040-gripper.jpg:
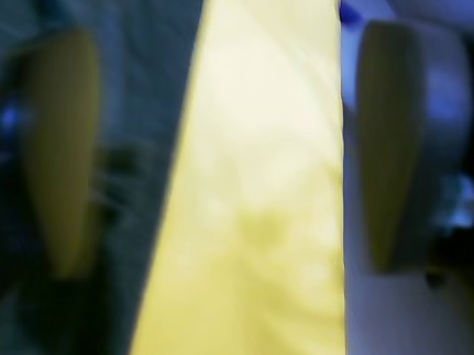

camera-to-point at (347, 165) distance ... 36 cm
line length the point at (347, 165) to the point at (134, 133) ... 17 cm
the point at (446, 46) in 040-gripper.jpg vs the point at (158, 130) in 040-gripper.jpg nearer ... the point at (446, 46) in 040-gripper.jpg
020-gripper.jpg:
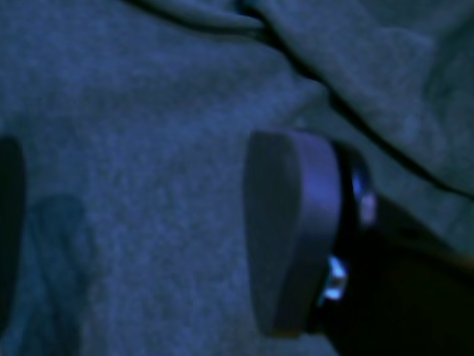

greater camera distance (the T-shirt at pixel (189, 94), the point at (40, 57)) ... the T-shirt at pixel (189, 94)
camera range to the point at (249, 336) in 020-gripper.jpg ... 21 cm
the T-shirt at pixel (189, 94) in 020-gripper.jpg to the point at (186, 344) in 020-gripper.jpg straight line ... 11 cm
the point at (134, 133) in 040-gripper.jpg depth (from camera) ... 23 cm
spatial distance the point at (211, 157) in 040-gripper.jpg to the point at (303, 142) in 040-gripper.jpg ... 8 cm
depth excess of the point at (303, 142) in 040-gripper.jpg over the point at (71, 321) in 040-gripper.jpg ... 16 cm
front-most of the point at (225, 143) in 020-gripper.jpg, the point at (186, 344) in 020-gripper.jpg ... the point at (186, 344) in 020-gripper.jpg
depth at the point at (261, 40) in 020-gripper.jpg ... 26 cm
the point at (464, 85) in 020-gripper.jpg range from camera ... 44 cm
